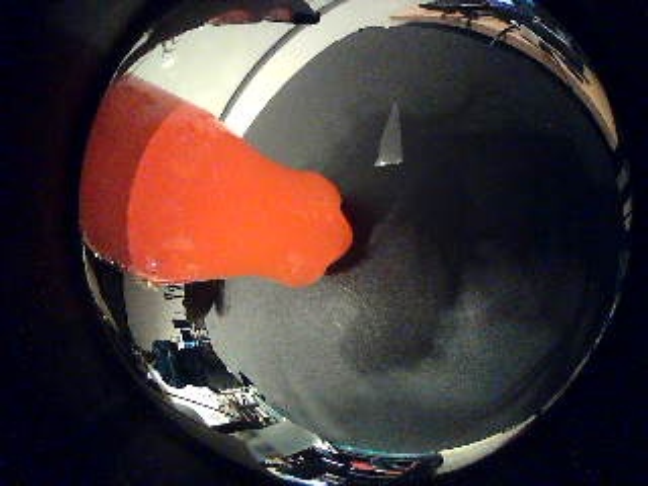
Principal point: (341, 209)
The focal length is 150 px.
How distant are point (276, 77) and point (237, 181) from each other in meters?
0.74

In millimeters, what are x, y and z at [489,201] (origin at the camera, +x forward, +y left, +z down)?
(63, -72, -1)

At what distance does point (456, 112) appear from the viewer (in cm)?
8.6

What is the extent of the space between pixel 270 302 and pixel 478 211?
19.4cm

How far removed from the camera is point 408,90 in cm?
11.7

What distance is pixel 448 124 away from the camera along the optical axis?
0.09 meters

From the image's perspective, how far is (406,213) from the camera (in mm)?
88

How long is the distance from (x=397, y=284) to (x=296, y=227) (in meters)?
0.06

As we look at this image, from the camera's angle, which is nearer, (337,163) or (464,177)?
(464,177)

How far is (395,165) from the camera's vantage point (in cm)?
10.1

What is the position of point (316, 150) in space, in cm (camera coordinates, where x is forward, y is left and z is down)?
(16.1, 3.8, -5.7)

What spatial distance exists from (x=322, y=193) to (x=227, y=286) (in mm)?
293

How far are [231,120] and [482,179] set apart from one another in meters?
0.89

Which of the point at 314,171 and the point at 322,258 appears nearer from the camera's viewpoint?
the point at 322,258

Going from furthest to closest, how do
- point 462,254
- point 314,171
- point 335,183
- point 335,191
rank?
point 314,171 → point 335,183 → point 335,191 → point 462,254

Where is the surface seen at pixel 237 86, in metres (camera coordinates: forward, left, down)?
(0.448, 0.489, -0.503)

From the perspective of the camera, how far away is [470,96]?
0.08m

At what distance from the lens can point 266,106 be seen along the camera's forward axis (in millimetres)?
518

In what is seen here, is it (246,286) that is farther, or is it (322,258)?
(246,286)

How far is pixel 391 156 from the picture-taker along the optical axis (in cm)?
10.4

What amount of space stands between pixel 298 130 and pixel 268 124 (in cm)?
22.2

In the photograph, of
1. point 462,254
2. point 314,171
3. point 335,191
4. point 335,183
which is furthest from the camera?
point 314,171

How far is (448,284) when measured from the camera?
0.06 metres
